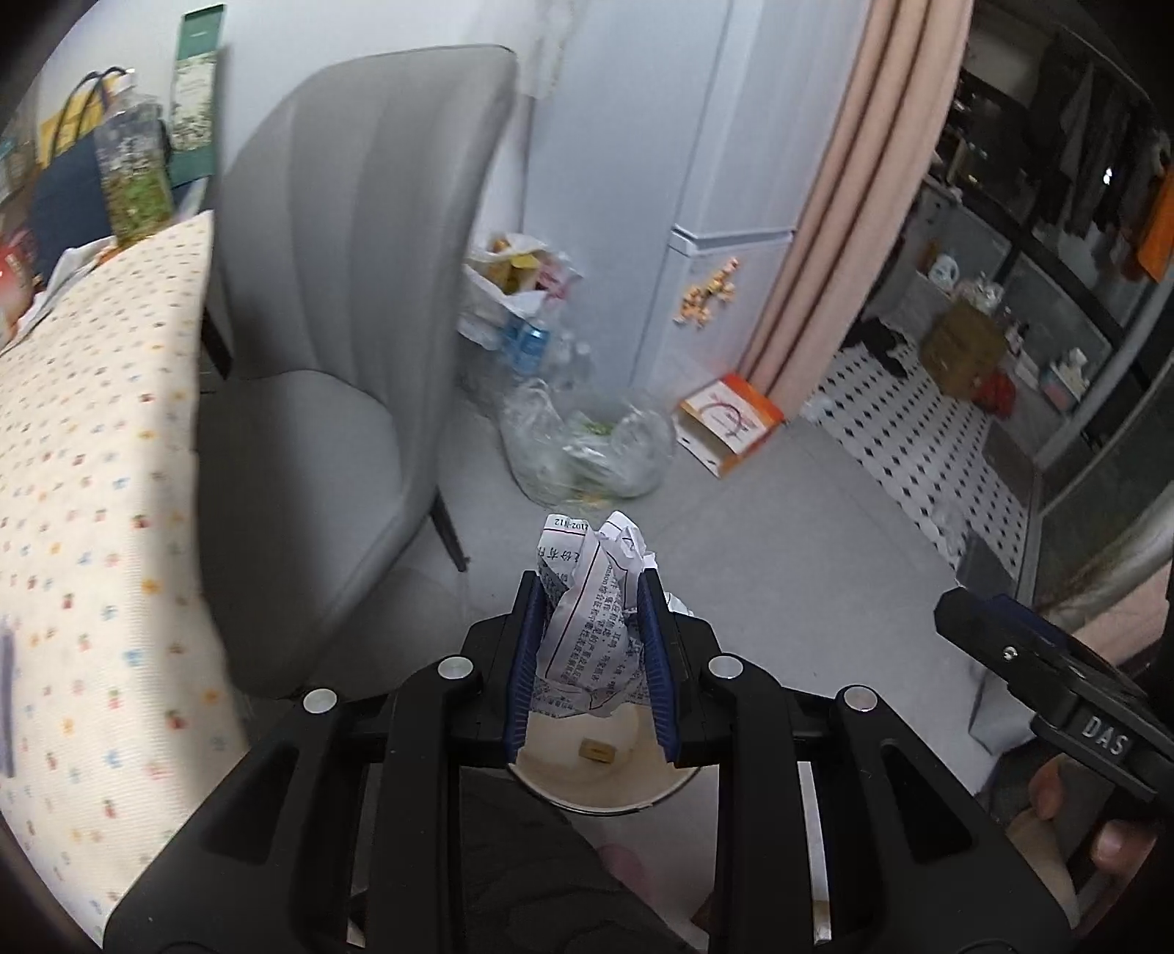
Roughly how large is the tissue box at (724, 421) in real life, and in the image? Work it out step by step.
Physical size ≈ 21.9 cm
Opposite edges: (694, 393), (754, 449)
Apparent size = √((754 − 694)² + (449 − 393)²) = 82 px
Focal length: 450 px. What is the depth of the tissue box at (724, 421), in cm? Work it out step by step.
Depth = focal length × physical size ÷ apparent size = 450 × 21.9 ÷ 82 = 120.2 cm
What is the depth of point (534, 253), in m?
1.01
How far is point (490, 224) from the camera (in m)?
1.02
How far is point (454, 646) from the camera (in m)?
0.80
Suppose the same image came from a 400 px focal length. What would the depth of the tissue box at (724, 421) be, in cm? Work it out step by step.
Depth = focal length × physical size ÷ apparent size = 400 × 21.9 ÷ 82 = 106.8 cm
